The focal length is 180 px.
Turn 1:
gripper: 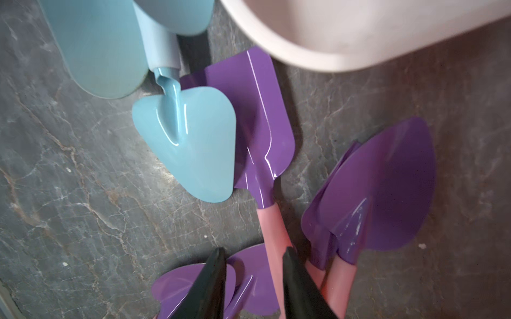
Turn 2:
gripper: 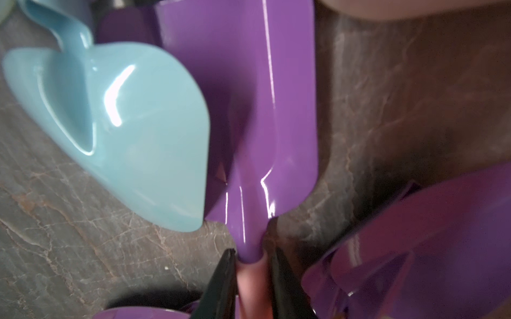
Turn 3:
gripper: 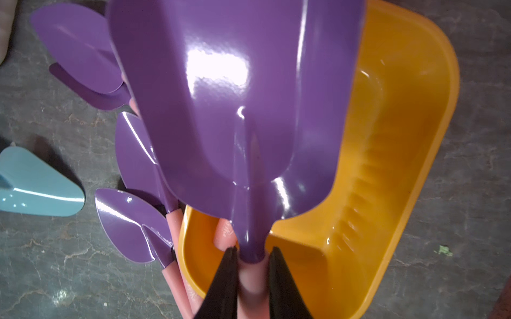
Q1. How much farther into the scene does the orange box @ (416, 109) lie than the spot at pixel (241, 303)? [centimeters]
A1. 8.8cm

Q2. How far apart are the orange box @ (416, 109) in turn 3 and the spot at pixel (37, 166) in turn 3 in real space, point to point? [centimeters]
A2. 38.1cm

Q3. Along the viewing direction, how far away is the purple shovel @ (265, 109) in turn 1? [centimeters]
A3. 12.9cm

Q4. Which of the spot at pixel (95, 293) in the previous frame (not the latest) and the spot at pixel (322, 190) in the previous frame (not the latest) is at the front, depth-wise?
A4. the spot at pixel (322, 190) in the previous frame (not the latest)

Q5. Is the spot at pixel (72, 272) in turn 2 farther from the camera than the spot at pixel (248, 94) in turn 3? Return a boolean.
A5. true

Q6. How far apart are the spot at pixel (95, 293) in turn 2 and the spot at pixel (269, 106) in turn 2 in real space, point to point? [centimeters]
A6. 18.1cm

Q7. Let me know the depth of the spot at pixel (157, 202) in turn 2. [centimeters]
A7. 7.4cm

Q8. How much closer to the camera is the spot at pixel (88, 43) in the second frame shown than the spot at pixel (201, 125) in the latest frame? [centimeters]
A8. 2.2cm

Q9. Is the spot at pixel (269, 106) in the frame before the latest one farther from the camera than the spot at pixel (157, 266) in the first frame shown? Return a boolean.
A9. false

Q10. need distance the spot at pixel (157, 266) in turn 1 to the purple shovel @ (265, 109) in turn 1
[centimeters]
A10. 17.7cm

